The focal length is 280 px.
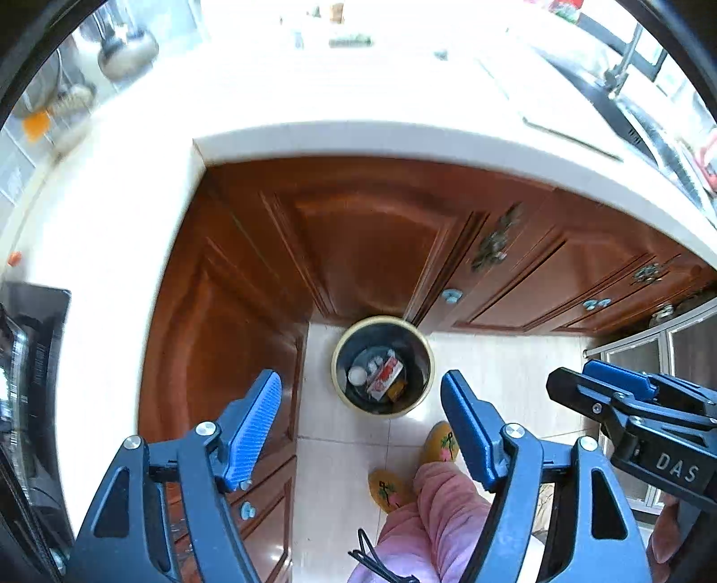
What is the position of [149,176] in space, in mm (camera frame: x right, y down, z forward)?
(-188, -116, 178)

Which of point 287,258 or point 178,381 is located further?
point 287,258

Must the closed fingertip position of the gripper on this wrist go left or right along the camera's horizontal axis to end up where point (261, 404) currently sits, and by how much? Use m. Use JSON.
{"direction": "left", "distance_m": 0.036}

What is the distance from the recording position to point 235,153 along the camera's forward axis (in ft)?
0.69

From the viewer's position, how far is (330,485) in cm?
74.0

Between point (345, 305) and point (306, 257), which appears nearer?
point (306, 257)

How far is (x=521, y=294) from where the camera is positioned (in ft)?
1.68

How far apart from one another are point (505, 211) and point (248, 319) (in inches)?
15.00

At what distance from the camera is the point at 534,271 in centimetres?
39.9

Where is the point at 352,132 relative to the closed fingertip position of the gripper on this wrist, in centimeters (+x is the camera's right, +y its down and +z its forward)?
(-0.3, -17.2, 6.0)

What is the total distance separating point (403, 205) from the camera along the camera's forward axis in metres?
0.29

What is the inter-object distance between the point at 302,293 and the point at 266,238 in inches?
9.85

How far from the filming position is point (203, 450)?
6.4 cm

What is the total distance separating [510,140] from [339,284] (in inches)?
16.71

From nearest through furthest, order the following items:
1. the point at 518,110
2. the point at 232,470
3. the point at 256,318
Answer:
the point at 232,470
the point at 518,110
the point at 256,318

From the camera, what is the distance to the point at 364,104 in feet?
0.60

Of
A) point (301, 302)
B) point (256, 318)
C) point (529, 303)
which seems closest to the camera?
point (256, 318)

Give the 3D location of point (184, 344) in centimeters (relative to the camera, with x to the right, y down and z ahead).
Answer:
(-17.1, 4.0, 23.5)

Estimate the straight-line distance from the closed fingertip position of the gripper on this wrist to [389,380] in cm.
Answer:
69.7

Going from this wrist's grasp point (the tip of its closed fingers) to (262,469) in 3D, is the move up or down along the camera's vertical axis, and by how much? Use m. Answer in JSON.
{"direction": "down", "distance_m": 0.292}

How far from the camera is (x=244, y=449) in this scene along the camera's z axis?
74 millimetres

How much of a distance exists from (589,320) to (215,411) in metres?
1.00

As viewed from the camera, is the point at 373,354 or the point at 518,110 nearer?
the point at 518,110

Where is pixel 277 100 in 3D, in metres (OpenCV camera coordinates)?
(-0.072, -0.187, 0.195)

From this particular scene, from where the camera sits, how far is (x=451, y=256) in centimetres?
38.2

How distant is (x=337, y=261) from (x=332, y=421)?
0.56 m

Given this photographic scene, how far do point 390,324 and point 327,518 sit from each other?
2.209ft
